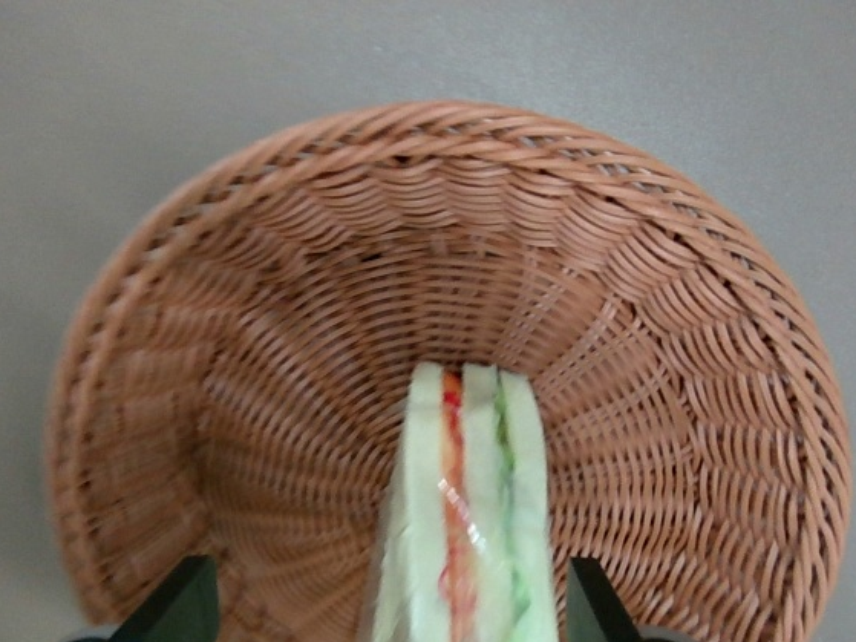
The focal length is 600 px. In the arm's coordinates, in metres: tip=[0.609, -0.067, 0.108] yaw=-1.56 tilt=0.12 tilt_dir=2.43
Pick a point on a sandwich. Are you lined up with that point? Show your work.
Sandwich: pixel (458, 635)
Where the gripper would land: (413, 499)
Error right in the image ≈ 0.017 m
Error up in the image ≈ -0.032 m
Image right, in the arm's axes = (cos(yaw), sin(yaw)) = (cos(-1.56), sin(-1.56)) = (0.011, -1.000)
Image up, in the arm's axes = (-sin(yaw), cos(yaw)) = (1.000, 0.011)
Move = error right × image right + error up × image up = 0.017 × (0.011, -1.000) + (-0.032) × (1.000, 0.011) = (-0.032, -0.017) m
Goal = tip + move = (0.609, -0.067) + (-0.032, -0.017) = (0.577, -0.084) m
Distance to move = √((-0.032)² + (-0.017)²) = 0.036 m
Lined up (within 0.02 m)? 0.036 ≥ 0.02, so no
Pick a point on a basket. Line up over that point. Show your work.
Basket: pixel (250, 336)
Where the gripper would land: (413, 499)
Error right in the image ≈ -0.075 m
Error up in the image ≈ 0.046 m
Image right, in the arm's axes = (cos(yaw), sin(yaw)) = (cos(-1.56), sin(-1.56)) = (0.011, -1.000)
Image up, in the arm's axes = (-sin(yaw), cos(yaw)) = (1.000, 0.011)
Move = error right × image right + error up × image up = -0.075 × (0.011, -1.000) + 0.046 × (1.000, 0.011) = (0.045, 0.076) m
Goal = tip + move = (0.609, -0.067) + (0.045, 0.076) = (0.654, 0.009) m
Distance to move = √(0.045² + 0.076²) = 0.088 m
Lined up before moving (within 0.02 m)? 0.088 ≥ 0.02, so no
